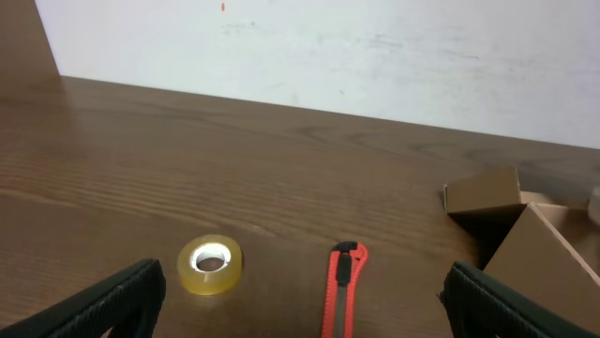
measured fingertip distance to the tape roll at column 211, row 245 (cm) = 21.5
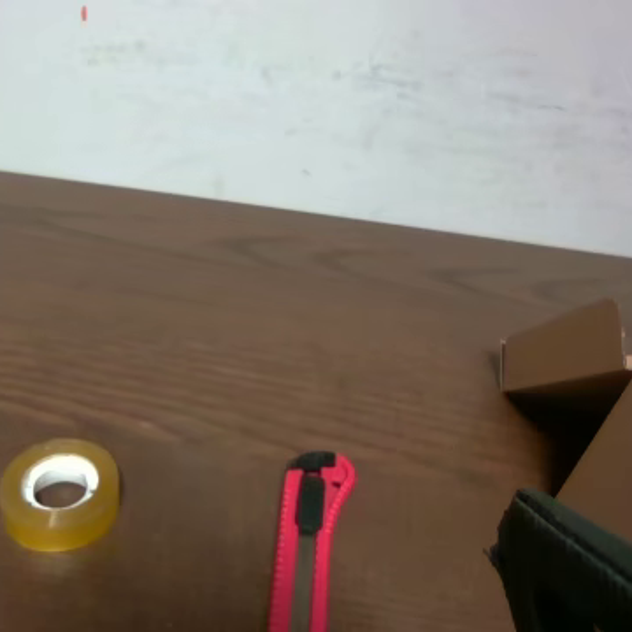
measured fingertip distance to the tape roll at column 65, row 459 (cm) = 21.4
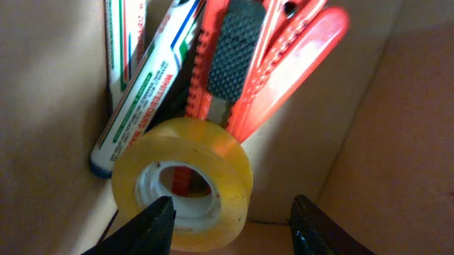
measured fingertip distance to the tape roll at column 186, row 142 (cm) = 3.4
